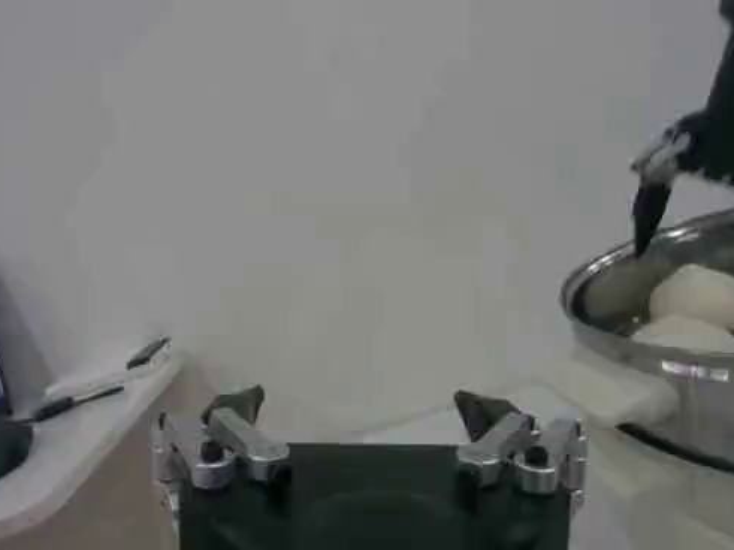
From where the picture was taken, the point at (199, 275) is about 0.719 metres away.
Taking depth into account, the point at (36, 425) and the point at (332, 395) are 0.402 metres apart.
As for the point at (630, 480) and the point at (186, 78), the farther away is the point at (186, 78).
The distance between the lens and the point at (21, 130) is 0.688 metres.
The distance from the camera to the point at (36, 425) is 0.613 metres.
The distance between the lens and the point at (332, 395) is 0.748 metres.
A string stretched from the point at (630, 480) to the point at (189, 163) would measure 0.629 metres.
Looking through the camera, the point at (189, 163) is about 0.688 metres away.
